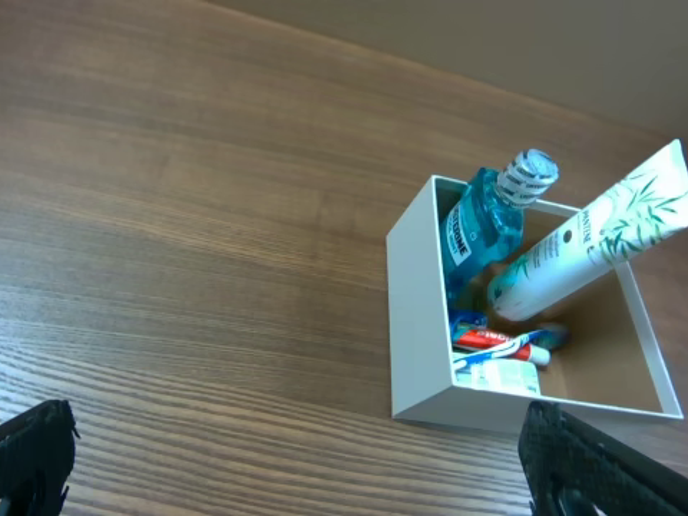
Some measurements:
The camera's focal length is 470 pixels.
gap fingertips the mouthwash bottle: 306 mm
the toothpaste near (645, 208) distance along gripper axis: 213 mm
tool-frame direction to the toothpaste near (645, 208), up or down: down
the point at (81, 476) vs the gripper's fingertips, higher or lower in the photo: lower
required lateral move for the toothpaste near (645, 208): right
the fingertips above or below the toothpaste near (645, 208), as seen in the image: below
